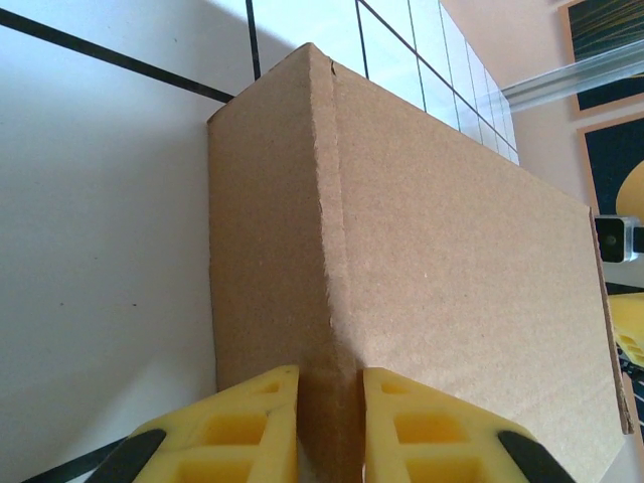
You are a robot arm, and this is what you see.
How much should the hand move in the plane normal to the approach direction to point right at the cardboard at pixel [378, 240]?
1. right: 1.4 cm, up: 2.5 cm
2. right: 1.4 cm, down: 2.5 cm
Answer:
1. right: 1.4 cm, up: 2.5 cm
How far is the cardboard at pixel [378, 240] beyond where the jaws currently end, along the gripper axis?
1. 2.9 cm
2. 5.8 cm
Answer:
1. 2.9 cm
